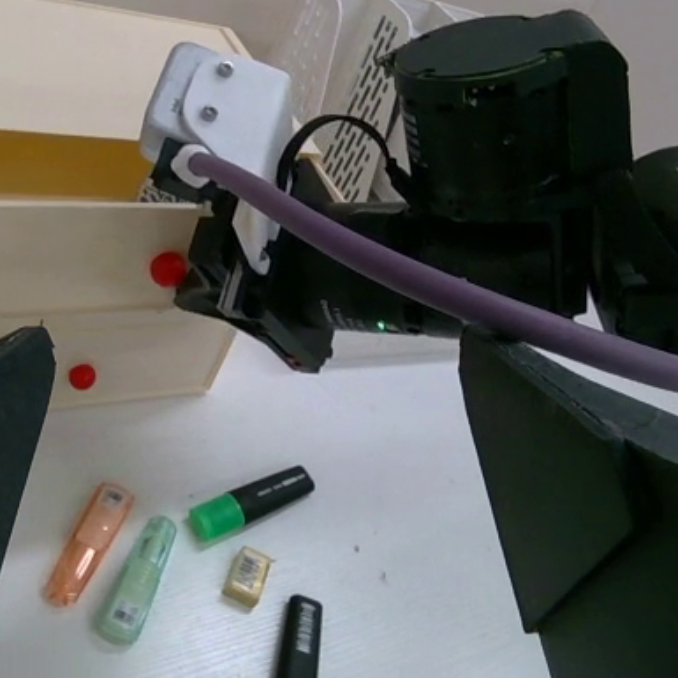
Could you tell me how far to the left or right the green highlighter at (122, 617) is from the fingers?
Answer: Left by 3 inches.
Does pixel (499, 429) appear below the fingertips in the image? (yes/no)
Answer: Yes.
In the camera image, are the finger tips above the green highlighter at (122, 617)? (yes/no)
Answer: Yes.
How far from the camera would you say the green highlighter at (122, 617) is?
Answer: 16 inches.
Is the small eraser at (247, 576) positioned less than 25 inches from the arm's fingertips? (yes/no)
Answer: Yes.
